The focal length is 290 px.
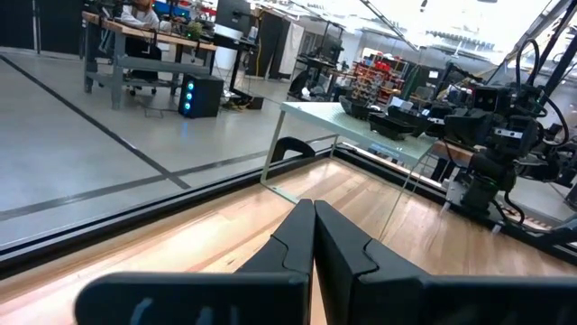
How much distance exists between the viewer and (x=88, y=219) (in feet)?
1.042

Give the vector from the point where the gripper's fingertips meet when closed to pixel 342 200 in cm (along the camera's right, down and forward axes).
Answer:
(8.9, 5.0, 45.6)

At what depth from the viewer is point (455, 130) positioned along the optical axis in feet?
1.695

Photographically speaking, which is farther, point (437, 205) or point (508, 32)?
point (508, 32)

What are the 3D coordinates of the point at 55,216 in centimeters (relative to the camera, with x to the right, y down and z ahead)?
(-122.2, 26.6, 150.1)

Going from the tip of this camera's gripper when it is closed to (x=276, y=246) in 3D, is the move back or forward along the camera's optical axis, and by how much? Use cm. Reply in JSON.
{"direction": "back", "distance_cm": 4.1}

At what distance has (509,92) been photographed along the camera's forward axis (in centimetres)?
51.4

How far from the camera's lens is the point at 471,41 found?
396.7 centimetres

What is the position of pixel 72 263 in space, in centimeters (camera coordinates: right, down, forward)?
(-20.5, 9.2, 27.2)

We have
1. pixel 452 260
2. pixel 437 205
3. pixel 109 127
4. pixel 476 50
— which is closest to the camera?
pixel 452 260

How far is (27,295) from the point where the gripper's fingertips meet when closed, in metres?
0.269

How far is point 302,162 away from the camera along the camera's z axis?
67.0 cm

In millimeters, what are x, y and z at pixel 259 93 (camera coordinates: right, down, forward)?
(-508, -1155, 4728)

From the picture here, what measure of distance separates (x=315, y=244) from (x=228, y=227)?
32.6 cm

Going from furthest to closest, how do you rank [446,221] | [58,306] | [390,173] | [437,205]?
[390,173]
[437,205]
[446,221]
[58,306]

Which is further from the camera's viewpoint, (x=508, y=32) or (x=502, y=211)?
(x=508, y=32)

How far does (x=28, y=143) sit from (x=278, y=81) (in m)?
3.593

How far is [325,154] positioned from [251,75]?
413.7 cm

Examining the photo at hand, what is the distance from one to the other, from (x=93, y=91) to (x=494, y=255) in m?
4.103

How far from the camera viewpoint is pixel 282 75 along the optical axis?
4687 mm

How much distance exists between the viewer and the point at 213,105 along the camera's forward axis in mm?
3683

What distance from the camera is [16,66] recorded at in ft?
11.377

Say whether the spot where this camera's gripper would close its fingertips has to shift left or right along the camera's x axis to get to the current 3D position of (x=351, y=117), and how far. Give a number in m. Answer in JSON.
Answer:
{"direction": "right", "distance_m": 0.100}

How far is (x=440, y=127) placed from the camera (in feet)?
1.966

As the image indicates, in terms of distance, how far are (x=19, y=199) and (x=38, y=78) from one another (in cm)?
257.6

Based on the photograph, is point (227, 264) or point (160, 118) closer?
point (227, 264)

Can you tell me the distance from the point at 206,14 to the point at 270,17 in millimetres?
1036
